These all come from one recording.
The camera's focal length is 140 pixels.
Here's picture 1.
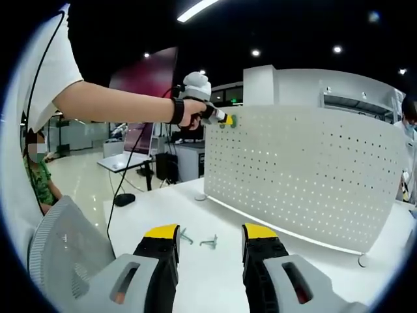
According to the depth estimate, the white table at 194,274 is 219 millimetres from the camera.
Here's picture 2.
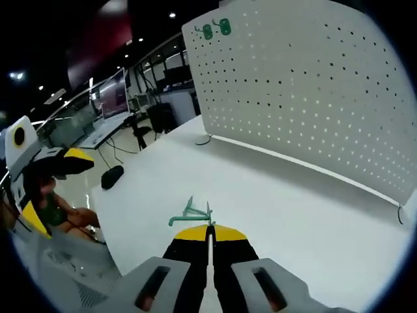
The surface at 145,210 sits 259 millimetres from the camera.
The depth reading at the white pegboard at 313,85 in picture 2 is 165 millimetres.
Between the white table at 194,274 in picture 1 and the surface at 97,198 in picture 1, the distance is 2485 millimetres.
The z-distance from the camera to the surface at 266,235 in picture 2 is 180 millimetres.
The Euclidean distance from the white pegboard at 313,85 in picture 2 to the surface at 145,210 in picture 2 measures 413 millimetres.
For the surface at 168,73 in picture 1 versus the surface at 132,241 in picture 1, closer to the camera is the surface at 132,241 in picture 1.
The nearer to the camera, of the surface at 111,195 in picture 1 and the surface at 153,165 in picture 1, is the surface at 111,195 in picture 1.
